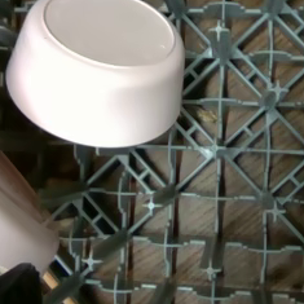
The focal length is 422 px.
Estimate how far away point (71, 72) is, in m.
0.229
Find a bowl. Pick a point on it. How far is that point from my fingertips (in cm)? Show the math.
Where the fingertips would meet: at (191, 288), depth ≈ 9.5 cm
Bowl: at (100, 64), depth ≈ 23.1 cm
Ahead = object depth - fingertip depth = 23.1 - 9.5 = 13.6 cm
Right of the fingertips ≈ -5.1 cm
Down from the fingertips ≈ -7.3 cm
Total distance = sqrt(ahead^2 + right^2 + down^2) = sqrt(13.6^2 + (-5.1)^2 + (-7.3)^2) = 16.3 cm
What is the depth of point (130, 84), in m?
0.237
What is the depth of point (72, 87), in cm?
23.2
